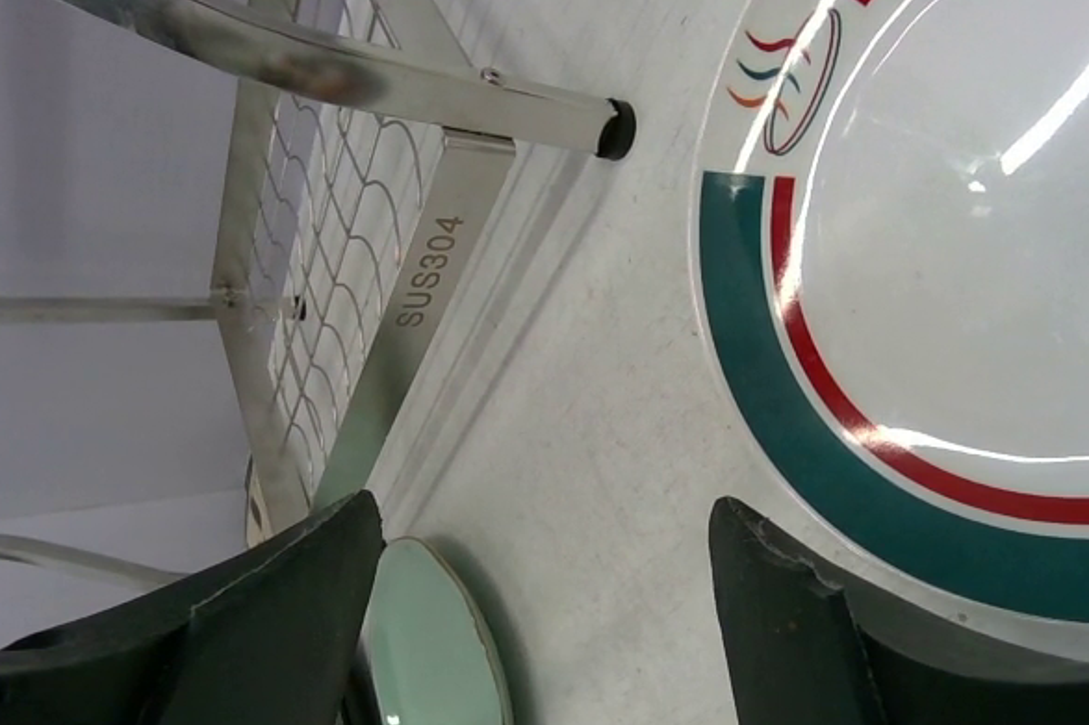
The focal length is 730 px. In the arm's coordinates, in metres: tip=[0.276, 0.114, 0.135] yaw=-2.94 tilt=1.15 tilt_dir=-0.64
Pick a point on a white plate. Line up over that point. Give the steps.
White plate: pixel (934, 156)
Going straight down, the gripper lands at: (852, 468)
Error right in the picture ≈ 0.013 m
Error up in the picture ≈ 0.084 m
Picture right, in the arm's axes = (cos(yaw), sin(yaw)) = (cos(-2.94), sin(-2.94)) = (-0.980, -0.200)
Picture up, in the arm's axes = (-sin(yaw), cos(yaw)) = (0.200, -0.980)
Move = error right * picture right + error up * picture up = 0.013 * (-0.980, -0.200) + 0.084 * (0.200, -0.980) = (0.004, -0.085) m
Target = tip + move = (0.276, 0.114) + (0.004, -0.085) = (0.280, 0.029) m
Length of the move = sqrt(0.004^2 + (-0.085)^2) = 0.085 m
Already lined up (within 0.02 m)? 0.085 >= 0.02, so no
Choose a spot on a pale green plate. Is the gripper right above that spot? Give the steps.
Pale green plate: pixel (427, 638)
Going straight down, the gripper lands at: (852, 468)
Error right in the picture ≈ -0.318 m
Error up in the picture ≈ -0.168 m
Picture right, in the arm's axes = (cos(yaw), sin(yaw)) = (cos(-2.94), sin(-2.94)) = (-0.980, -0.200)
Picture up, in the arm's axes = (-sin(yaw), cos(yaw)) = (0.200, -0.980)
Move = error right * picture right + error up * picture up = -0.318 * (-0.980, -0.200) + (-0.168) * (0.200, -0.980) = (0.278, 0.228) m
Target = tip + move = (0.276, 0.114) + (0.278, 0.228) = (0.554, 0.342) m
Length of the move = sqrt(0.278^2 + 0.228^2) = 0.360 m
Lined up (within 0.02 m)? 0.360 >= 0.02, so no
